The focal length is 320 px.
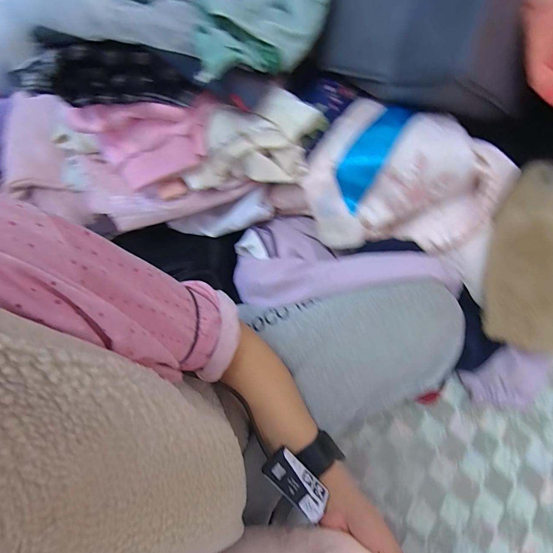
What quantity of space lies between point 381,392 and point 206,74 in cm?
40.7

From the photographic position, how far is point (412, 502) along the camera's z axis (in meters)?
0.469

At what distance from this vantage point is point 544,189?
44.6 cm

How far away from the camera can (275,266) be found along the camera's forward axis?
1.556 feet

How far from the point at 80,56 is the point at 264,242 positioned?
0.290 meters

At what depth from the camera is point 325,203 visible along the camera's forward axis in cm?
46.2

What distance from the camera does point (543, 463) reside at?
467 mm

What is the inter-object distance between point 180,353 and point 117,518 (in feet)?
0.379

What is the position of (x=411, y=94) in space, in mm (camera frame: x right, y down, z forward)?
(187, -249, 435)

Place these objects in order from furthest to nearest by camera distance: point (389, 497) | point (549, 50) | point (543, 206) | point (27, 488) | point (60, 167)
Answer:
point (60, 167)
point (389, 497)
point (543, 206)
point (549, 50)
point (27, 488)

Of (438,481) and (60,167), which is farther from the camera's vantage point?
(60,167)

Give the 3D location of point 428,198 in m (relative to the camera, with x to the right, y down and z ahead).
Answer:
(0.223, -0.113, 0.458)

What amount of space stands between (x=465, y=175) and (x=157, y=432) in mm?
465

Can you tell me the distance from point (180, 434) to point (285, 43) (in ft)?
1.491

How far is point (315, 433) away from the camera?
0.369m

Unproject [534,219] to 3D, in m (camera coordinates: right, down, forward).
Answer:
(0.358, -0.079, 0.423)

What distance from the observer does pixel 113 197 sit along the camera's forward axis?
0.490m

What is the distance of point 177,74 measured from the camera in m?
0.367

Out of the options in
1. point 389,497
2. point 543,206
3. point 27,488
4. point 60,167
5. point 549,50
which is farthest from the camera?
point 60,167

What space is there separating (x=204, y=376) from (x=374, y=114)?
42.2 centimetres

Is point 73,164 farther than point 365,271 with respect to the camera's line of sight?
Yes

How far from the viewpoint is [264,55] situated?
0.401 meters

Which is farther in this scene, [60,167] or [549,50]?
[60,167]
